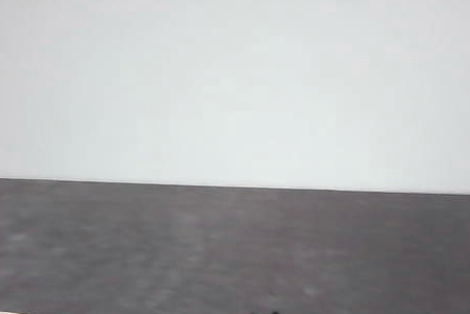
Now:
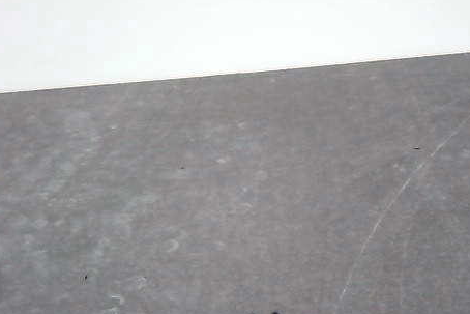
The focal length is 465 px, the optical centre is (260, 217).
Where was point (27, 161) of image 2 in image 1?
[140, 263]
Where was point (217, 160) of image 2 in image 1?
[305, 290]
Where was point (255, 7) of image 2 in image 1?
[354, 136]
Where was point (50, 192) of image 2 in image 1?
[157, 302]
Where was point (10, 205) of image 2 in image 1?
[124, 311]
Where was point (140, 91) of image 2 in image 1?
[240, 198]
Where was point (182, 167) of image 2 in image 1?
[272, 293]
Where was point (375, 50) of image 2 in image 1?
[467, 183]
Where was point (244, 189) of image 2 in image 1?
out of view
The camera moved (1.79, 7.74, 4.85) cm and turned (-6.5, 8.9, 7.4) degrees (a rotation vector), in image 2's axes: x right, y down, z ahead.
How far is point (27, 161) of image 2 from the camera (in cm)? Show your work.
Match in image 1: (140, 263)
Lens distortion: small
Without the rotation = (140, 263) rotated by (6.5, -8.9, -7.4) degrees = (64, 232)
Parallax in y = 232 - 161 = 71 px
Pixels from centre = 232 - 217 = 15 px
Depth = (focal length · move down - pixels from centre · move ahead) / parallax = (465 · 7.74 - 15 · 4.85) / 71 = (3599.1 - 72.75) / 71 = 3526.35 / 71 = 49.7 cm
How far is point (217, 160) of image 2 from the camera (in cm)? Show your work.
Match in image 1: (305, 290)
Lens distortion: small
Without the rotation = (305, 290) rotated by (6.5, -8.9, -7.4) degrees = (238, 235)
Parallax in y = 235 - 160 = 75 px
Pixels from centre = 235 - 217 = 18 px
Depth = (focal length · move down - pixels from centre · move ahead) / parallax = (465 · 7.74 - 18 · 4.85) / 75 = (3599.1 - 87.3) / 75 = 3511.8 / 75 = 46.8 cm
